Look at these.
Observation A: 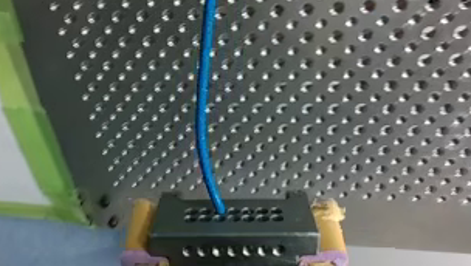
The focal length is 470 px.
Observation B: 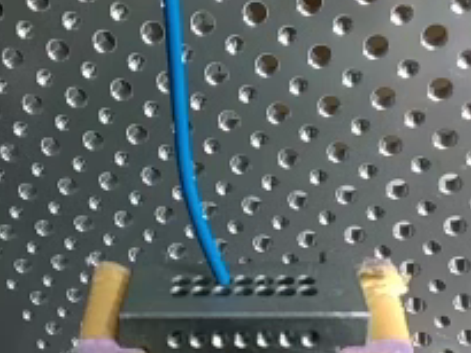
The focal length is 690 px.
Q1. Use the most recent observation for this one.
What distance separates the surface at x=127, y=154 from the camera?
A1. ~0.293 m

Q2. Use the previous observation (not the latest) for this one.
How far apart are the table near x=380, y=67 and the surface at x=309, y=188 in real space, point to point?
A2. ~0.130 m

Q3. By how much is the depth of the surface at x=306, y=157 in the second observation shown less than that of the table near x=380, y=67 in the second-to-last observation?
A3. 0.062 m

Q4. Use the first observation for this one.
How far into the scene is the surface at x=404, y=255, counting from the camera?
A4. ~0.442 m

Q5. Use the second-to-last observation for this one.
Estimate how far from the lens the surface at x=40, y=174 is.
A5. ~0.471 m

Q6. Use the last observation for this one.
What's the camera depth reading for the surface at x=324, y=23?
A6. ~0.247 m

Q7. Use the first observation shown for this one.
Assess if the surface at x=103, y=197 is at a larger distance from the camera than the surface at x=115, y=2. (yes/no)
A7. yes

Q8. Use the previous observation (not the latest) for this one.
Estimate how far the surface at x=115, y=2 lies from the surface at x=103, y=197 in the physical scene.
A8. ~0.213 m

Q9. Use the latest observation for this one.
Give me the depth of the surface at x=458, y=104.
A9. ~0.253 m

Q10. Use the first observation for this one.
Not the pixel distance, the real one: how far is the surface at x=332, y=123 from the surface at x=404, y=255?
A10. ~0.166 m

